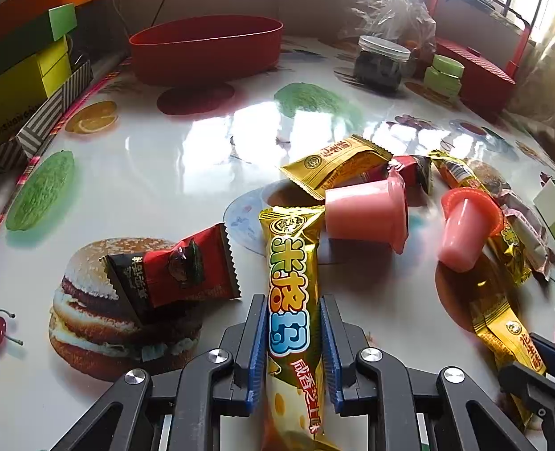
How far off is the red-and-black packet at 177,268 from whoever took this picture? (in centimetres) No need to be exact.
Roughly 11 centimetres.
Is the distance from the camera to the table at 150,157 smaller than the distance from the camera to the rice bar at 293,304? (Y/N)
N.
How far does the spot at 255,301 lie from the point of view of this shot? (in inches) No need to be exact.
Roughly 4 inches.
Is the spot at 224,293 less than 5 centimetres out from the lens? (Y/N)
N.
